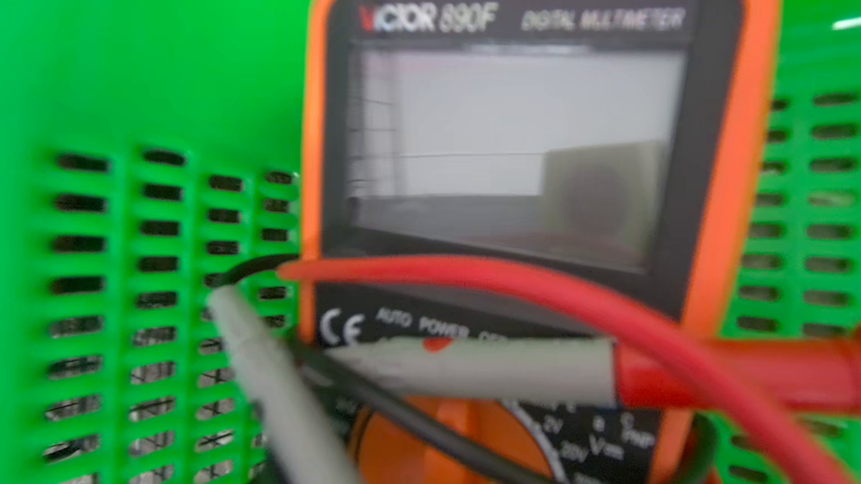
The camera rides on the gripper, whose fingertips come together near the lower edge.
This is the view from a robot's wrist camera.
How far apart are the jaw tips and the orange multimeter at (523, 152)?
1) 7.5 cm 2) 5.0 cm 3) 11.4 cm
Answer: 1
